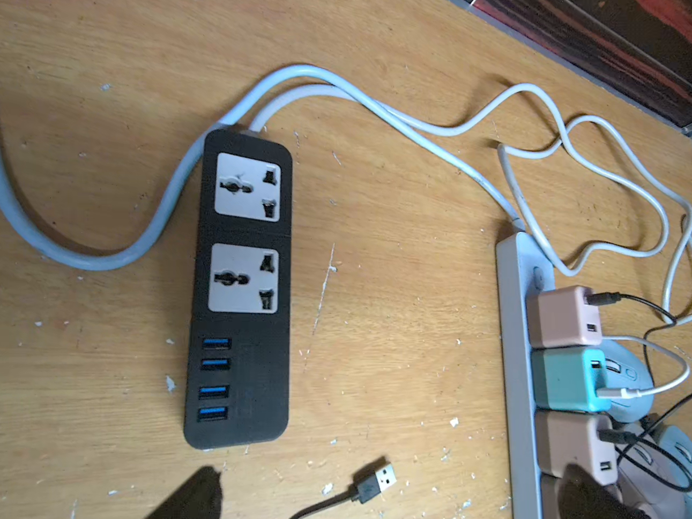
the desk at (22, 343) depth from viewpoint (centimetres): 18.1
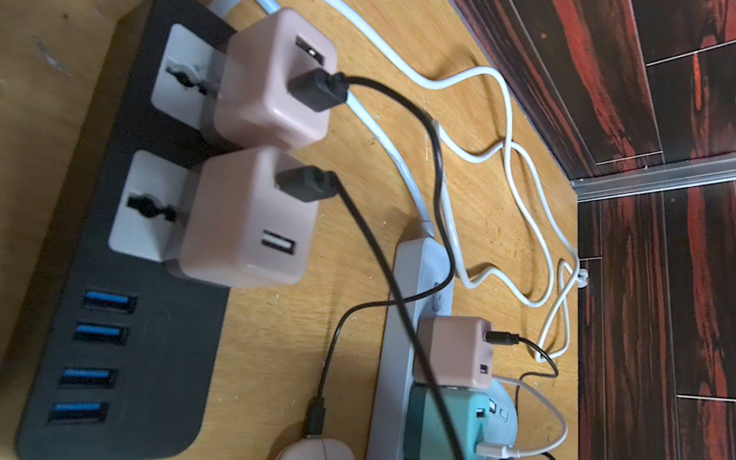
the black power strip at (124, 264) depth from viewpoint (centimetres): 15.1
